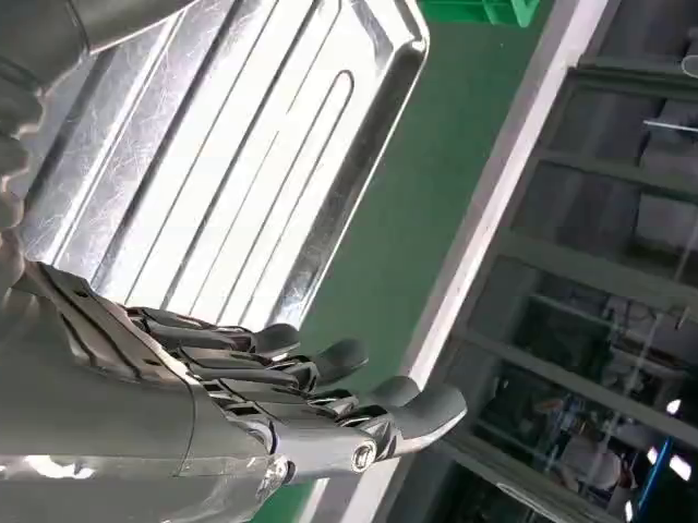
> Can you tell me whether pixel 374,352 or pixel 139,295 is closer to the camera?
Pixel 139,295 is in front.
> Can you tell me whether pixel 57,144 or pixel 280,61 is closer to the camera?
Pixel 57,144 is in front.
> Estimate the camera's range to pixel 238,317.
Pixel 238,317 sits about 0.311 meters away.
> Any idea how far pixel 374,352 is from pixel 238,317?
roughly 0.386 meters
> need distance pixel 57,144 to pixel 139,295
About 0.087 meters apart.
